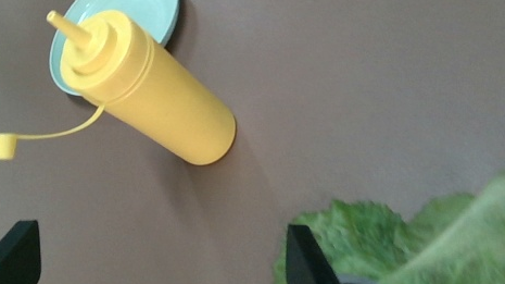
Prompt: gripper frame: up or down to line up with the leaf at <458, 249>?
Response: down

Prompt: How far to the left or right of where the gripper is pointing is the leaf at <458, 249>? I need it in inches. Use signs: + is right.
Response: 6.7

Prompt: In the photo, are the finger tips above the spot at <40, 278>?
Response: yes

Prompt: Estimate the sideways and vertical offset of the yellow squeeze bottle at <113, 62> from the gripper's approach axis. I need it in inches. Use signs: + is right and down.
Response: [-1.5, -2.3]

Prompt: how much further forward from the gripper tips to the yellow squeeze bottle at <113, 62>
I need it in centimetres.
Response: 10.6

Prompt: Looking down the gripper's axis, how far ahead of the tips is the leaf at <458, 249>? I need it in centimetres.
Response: 7.9

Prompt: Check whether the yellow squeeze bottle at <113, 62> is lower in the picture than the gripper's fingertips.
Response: no

